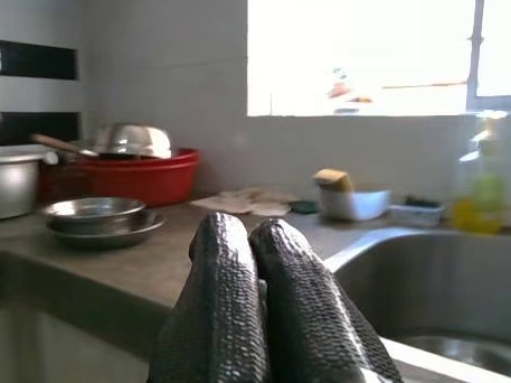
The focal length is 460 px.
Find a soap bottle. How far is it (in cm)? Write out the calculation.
Position in the image: (479, 205)
Edges: (477, 232), (483, 113)
Size in the image = sqrt((483 - 477)^2 + (232 - 113)^2) = 119 px
Actual size ≈ 18.9 cm
Distance = focal length * actual size / size in the image = 460 * 18.9 / 119 = 73.1 cm
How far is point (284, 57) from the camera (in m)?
1.107
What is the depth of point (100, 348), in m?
0.589
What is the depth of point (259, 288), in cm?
7.5
